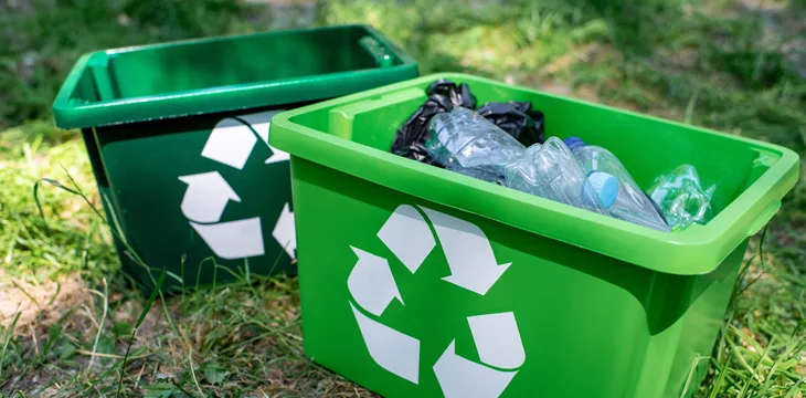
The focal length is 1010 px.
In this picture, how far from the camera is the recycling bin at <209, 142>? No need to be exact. Approximately 4 ft.
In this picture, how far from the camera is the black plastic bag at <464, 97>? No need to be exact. Approximately 4 ft.
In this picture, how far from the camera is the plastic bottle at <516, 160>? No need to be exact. Approximately 4 ft.
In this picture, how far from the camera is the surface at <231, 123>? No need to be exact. Approximately 4 ft.
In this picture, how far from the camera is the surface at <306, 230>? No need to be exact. Approximately 4 ft.
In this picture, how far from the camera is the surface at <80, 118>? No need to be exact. Approximately 4 ft.
